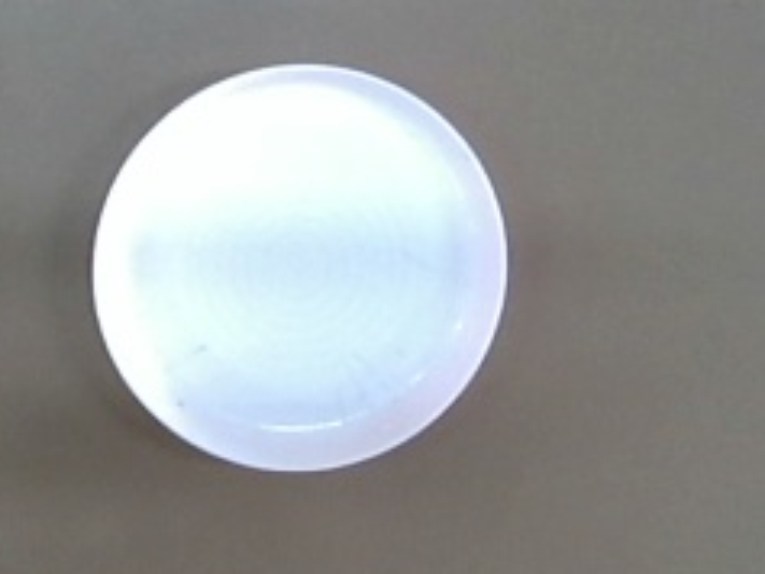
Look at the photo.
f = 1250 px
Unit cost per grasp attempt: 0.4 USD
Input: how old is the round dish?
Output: Can't tell from the photo.
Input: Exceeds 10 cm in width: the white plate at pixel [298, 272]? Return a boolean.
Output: True
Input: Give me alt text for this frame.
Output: Overhead view of a glossy round white dish on a plain brownish-grey surface.
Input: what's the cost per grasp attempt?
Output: 0.4 USD
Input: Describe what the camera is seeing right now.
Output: A round, shiny white dish with a bluish tint sits on a plain grey-brown surface. It looks empty apart from a few small dark marks near its lower edge. Bright light washes out its upper part.
